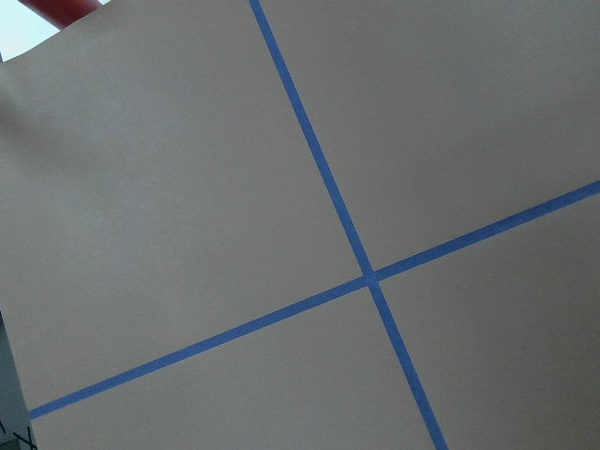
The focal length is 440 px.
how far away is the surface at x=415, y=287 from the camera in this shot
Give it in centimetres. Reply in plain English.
That's 38.7 cm.

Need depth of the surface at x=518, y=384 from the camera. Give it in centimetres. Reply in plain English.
The camera is 36.1 cm from the surface at x=518, y=384.

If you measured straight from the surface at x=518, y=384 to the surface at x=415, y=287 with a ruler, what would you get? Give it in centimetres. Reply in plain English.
11.4 cm or so.

